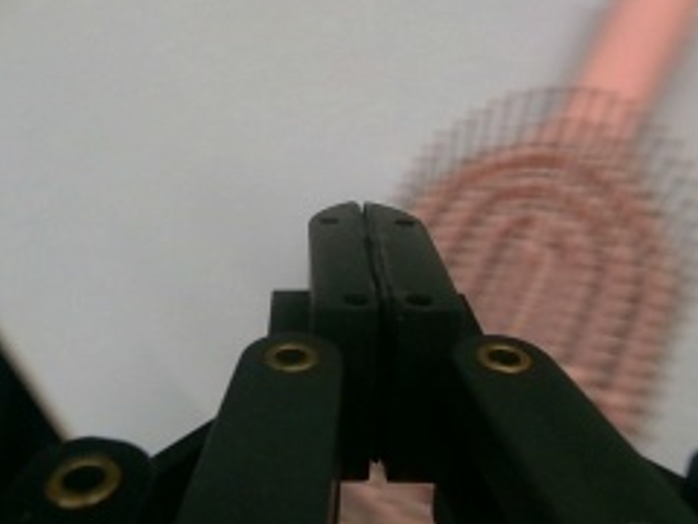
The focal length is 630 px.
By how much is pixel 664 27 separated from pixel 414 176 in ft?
0.330

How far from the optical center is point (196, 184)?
198 millimetres

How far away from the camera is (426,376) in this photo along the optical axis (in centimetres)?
7.9

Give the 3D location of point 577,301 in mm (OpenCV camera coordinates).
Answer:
(60, 10, 173)

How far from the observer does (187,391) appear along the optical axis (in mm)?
159

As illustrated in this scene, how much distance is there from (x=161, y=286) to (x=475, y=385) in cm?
12.7

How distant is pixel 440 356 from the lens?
79 millimetres

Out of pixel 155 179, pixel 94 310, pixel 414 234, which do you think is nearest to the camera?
pixel 414 234

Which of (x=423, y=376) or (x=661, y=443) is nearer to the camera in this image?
(x=423, y=376)

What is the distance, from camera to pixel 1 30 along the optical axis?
0.814 ft

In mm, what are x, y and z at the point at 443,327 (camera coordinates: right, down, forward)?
(11, 8, 78)

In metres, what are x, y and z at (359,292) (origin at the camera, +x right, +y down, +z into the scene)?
(0.001, 0.004, 0.082)

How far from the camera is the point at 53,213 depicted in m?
0.192

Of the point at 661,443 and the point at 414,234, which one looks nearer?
the point at 414,234

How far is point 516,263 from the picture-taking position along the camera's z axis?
0.588 ft

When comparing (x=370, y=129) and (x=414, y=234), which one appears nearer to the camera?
(x=414, y=234)

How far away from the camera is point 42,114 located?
0.716ft

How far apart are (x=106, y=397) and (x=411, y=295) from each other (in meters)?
0.108

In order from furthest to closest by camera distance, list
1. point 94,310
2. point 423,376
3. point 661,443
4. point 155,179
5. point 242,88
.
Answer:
point 242,88
point 155,179
point 94,310
point 661,443
point 423,376

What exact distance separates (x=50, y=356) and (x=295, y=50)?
141 mm

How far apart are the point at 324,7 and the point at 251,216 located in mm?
111

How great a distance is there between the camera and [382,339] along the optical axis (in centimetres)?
8.2

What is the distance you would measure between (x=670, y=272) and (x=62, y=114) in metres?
0.202
